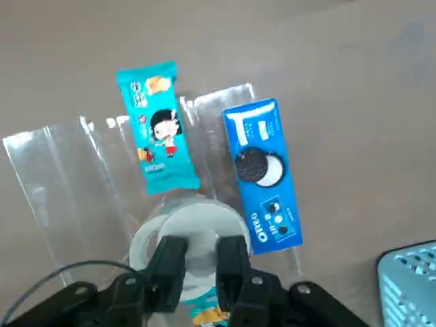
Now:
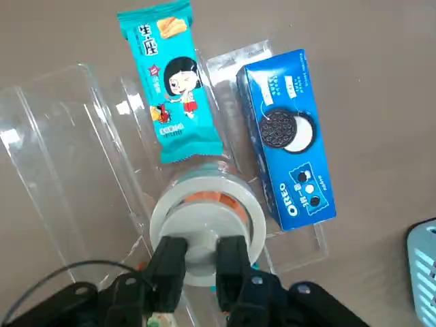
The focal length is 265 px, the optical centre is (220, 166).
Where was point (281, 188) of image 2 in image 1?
[253, 217]
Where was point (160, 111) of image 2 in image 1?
[146, 152]
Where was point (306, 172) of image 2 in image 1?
[275, 204]
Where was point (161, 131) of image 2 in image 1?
[146, 169]
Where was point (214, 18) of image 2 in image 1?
[204, 61]
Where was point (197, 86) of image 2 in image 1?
[178, 133]
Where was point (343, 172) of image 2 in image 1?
[318, 201]
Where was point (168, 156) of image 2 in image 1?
[152, 188]
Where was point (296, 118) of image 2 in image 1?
[268, 157]
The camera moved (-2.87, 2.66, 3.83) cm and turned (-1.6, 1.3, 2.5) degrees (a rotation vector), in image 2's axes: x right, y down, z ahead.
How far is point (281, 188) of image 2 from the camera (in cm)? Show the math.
Same point in image 1: (253, 217)
Lens distortion: small
Corrected for the turn = (253, 217) rotated by (1.6, -1.3, -2.5) degrees = (249, 208)
Shift in x = 249 - 281 = -32 px
Pixels from centre = 249 - 220 = 29 px
Depth = (focal length × move right - pixels from centre × move ahead) / shift = (265 × (-2.87) - 29 × 3.83) / (-32) = (-760.55 - 111.07) / (-32) = -871.62 / (-32) = 27.2 cm
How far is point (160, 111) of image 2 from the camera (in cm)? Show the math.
Same point in image 1: (146, 152)
Lens distortion: small
Corrected for the turn = (146, 152) rotated by (1.6, -1.3, -2.5) degrees = (139, 148)
Shift in y = 148 - 111 = 37 px
Pixels from centre = 148 - 166 = -18 px
Depth = (focal length × move down - pixels from centre × move ahead) / shift = (265 × 2.66 - (-18) × 3.83) / 37 = (704.9 - (-68.94)) / 37 = 773.84 / 37 = 20.9 cm
